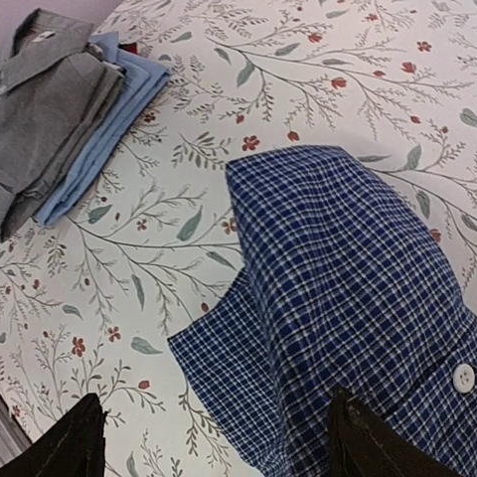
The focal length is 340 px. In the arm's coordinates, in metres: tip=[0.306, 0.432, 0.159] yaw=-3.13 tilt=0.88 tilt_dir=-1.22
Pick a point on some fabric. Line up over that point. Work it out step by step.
Fabric: at (27, 118)
Spot straight below the gripper: (292, 380)
Offset right in the picture ~ -0.230 m
Offset up in the picture ~ 0.248 m
Picture right, in the arm's axes = (cos(yaw), sin(yaw)) = (cos(-3.13), sin(-3.13)) = (-1.000, -0.012)
Picture up, in the arm's axes = (-sin(yaw), cos(yaw)) = (0.012, -1.000)
Move = offset right * picture right + offset up * picture up = -0.230 * (-1.000, -0.012) + 0.248 * (0.012, -1.000) = (0.233, -0.245) m
Target = tip + move = (0.306, 0.432) + (0.233, -0.245) = (0.539, 0.187) m
Distance to move = sqrt(0.233**2 + (-0.245)**2) = 0.338 m
Lined up to begin with (within 0.02 m)? 0.338 >= 0.02, so no
